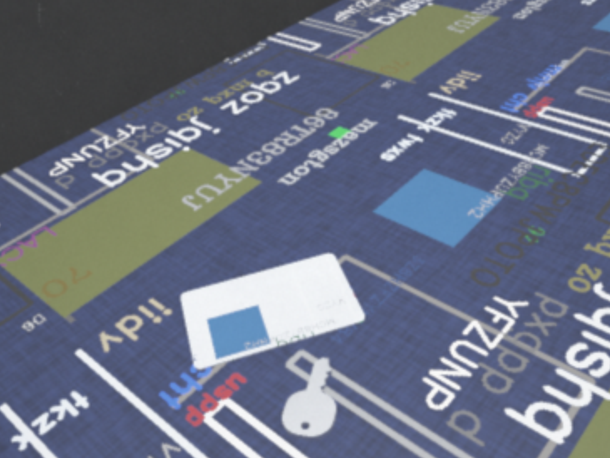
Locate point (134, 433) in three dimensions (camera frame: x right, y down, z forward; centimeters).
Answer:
(-7.4, 8.9, 25.6)

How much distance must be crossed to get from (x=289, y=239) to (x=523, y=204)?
0.456 feet

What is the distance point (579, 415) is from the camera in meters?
0.240

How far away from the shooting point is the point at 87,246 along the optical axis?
36.2cm

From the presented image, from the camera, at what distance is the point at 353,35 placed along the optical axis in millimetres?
564

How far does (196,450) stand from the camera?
0.247 m

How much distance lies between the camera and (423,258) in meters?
0.323

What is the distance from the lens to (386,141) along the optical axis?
0.419 m

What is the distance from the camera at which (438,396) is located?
0.834ft

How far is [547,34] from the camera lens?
0.527 metres

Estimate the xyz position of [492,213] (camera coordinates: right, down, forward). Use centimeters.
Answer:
(11.0, -0.9, 34.7)
